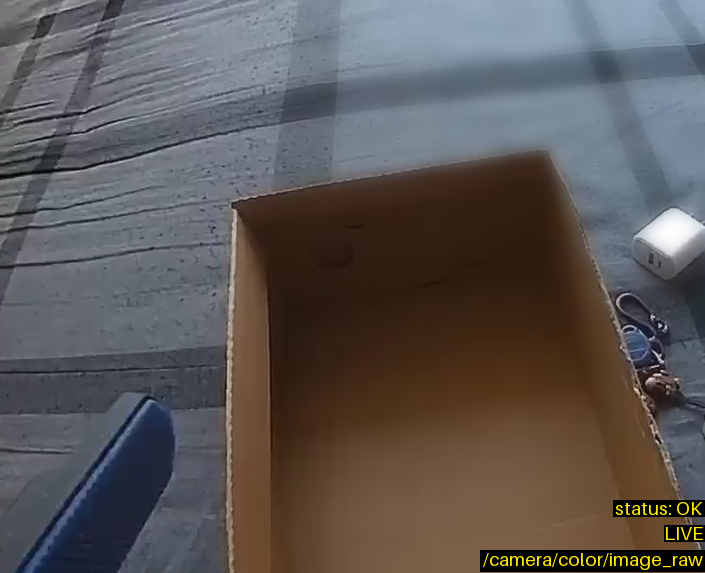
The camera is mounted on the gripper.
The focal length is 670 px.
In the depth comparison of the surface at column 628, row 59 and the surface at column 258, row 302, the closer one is the surface at column 258, row 302.
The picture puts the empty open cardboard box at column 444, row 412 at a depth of 17.7 inches.
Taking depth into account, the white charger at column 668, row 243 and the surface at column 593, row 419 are 6.0 inches apart.
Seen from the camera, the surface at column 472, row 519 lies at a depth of 15.8 inches.
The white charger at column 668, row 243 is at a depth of 18.4 inches.
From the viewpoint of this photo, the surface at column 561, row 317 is 18.6 inches away.
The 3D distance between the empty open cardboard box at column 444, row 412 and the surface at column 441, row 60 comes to 15.6 inches.
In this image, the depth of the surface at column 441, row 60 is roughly 26.5 inches.
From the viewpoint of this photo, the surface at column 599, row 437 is 16.3 inches away.
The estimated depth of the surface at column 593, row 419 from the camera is 16.7 inches.
